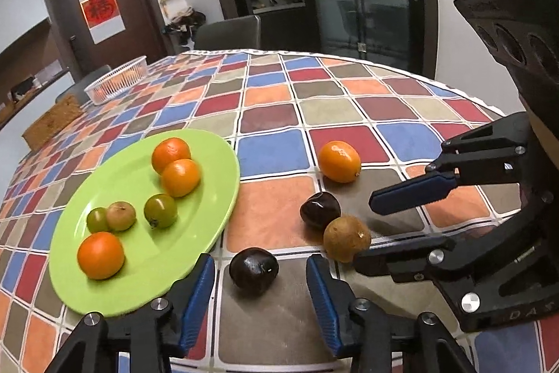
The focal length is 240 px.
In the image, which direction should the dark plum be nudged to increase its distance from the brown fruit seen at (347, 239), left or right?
left
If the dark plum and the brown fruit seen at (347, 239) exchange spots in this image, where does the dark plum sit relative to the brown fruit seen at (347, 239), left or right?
right
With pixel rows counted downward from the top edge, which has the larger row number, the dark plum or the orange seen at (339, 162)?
the dark plum
